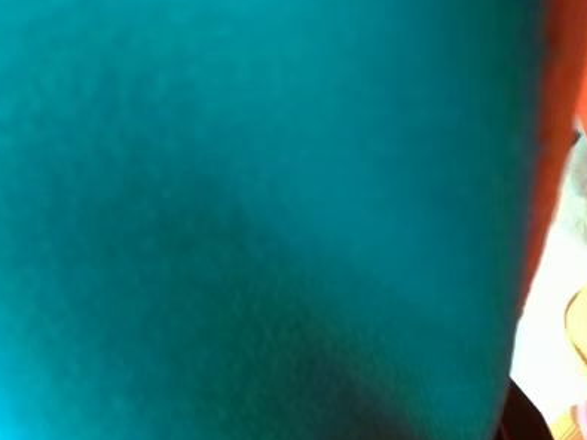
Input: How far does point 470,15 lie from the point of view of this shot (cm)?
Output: 5.4 centimeters or so.
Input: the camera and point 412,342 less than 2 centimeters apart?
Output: No.
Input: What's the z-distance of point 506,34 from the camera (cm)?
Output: Maybe 5.5 centimeters.
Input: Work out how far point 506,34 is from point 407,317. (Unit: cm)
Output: Close to 2.9 centimeters.
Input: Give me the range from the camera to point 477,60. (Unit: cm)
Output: Point 477,60 sits about 5.5 centimeters away.
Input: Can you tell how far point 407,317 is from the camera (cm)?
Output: Looks like 5.7 centimeters.
